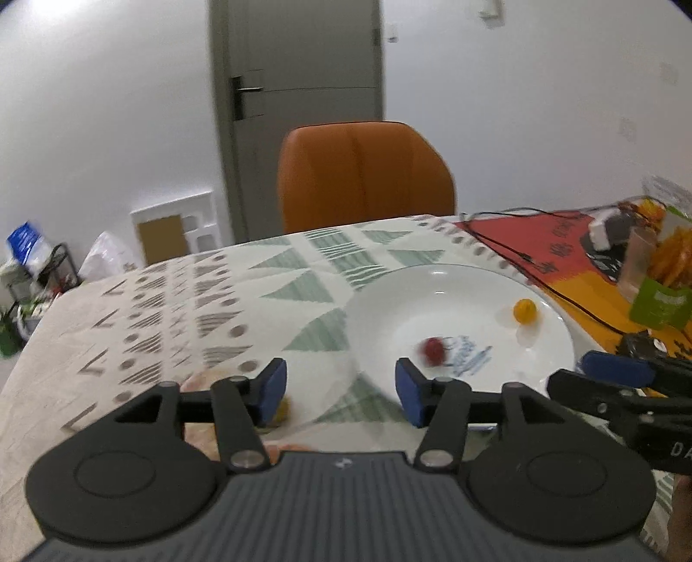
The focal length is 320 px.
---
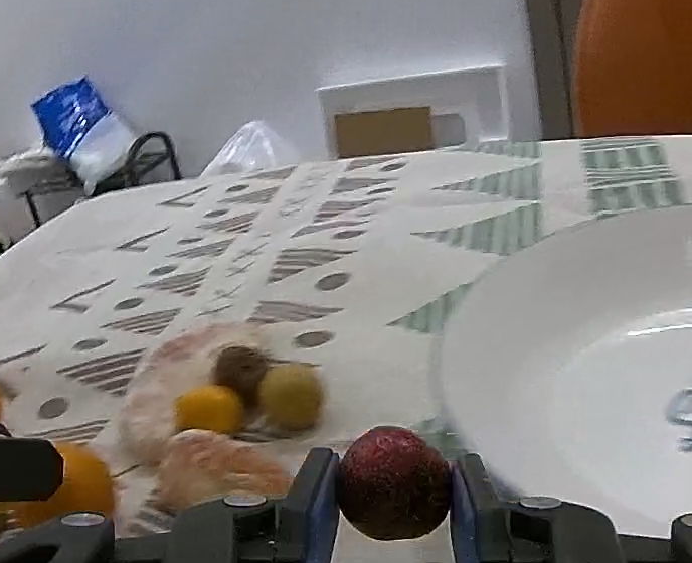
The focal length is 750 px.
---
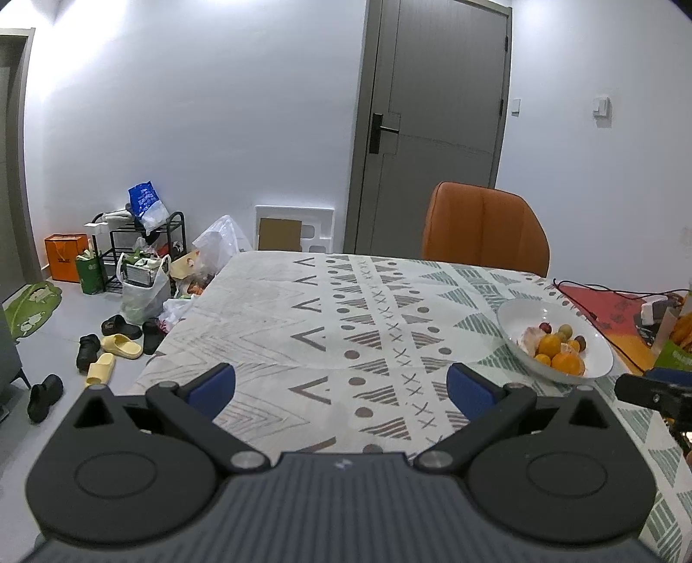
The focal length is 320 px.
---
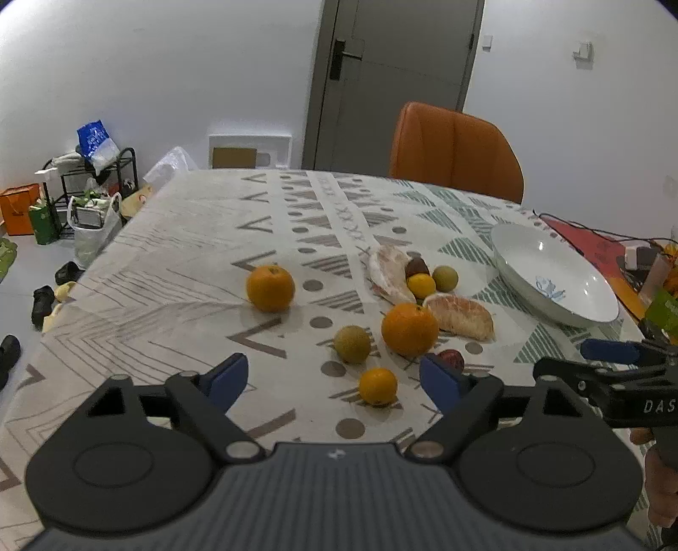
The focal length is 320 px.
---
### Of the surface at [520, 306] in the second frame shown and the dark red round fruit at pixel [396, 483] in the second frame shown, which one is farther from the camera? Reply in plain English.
That's the surface at [520, 306] in the second frame shown.

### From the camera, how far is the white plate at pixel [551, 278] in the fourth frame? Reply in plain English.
14.5 inches or so.

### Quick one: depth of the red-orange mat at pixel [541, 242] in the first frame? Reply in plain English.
Its depth is about 19.7 inches.

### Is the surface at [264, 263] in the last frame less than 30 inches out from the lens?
yes

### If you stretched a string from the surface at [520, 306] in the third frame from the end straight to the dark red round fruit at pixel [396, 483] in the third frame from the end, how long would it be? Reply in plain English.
Just about 7.0 inches.

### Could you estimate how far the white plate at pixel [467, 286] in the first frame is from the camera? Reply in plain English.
13.0 inches, roughly.

